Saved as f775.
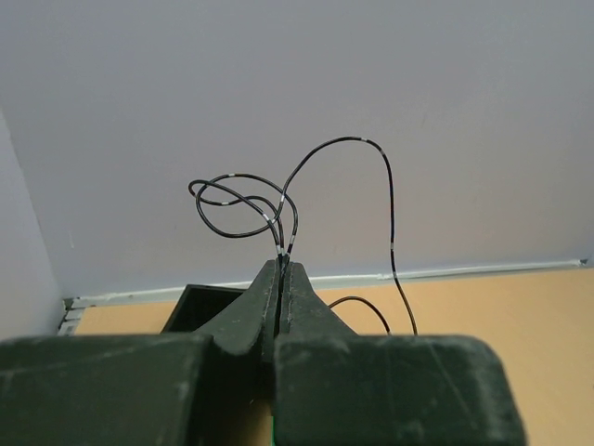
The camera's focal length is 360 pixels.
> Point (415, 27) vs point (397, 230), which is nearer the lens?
point (415, 27)
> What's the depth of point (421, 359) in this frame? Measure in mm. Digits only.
33
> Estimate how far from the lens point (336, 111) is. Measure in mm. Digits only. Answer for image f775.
594
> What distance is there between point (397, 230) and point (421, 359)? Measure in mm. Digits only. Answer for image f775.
731
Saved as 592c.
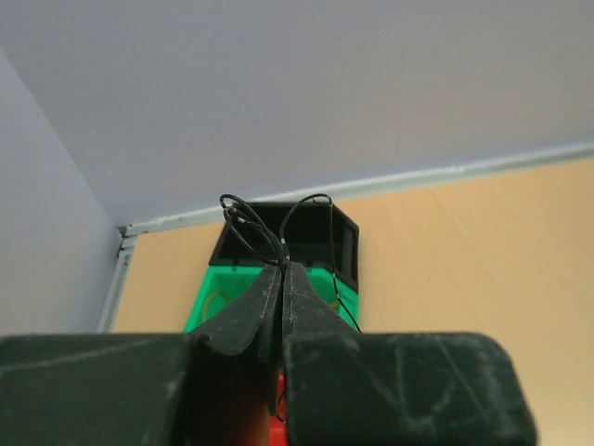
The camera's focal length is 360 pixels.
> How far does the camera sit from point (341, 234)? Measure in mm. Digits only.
504
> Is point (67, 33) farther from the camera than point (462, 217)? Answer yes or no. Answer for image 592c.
no
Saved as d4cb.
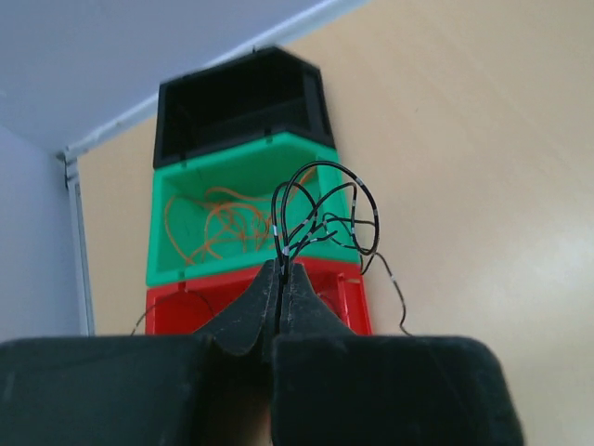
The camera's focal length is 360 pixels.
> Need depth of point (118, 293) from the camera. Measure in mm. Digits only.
412
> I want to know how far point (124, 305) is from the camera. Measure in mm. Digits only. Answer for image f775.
642
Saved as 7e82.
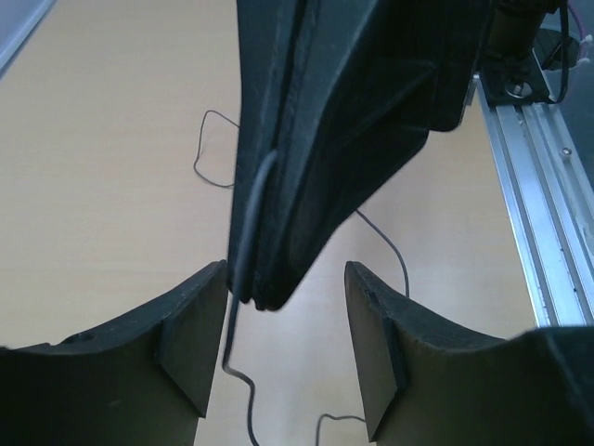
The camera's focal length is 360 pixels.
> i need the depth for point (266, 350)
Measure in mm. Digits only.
321
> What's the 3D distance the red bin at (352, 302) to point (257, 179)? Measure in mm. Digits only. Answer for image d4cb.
162
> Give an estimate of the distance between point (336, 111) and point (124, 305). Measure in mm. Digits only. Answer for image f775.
499
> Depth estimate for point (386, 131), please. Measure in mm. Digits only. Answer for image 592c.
593
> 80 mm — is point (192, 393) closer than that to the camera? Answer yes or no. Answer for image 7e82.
no
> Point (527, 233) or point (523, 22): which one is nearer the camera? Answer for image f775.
point (523, 22)
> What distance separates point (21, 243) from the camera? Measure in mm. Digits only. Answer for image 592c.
415
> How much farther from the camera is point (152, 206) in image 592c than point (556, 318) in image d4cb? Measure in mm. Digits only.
347
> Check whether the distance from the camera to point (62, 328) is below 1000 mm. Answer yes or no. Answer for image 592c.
yes
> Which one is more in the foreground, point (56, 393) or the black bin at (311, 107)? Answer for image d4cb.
point (56, 393)
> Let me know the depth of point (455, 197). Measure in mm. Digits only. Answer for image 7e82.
381
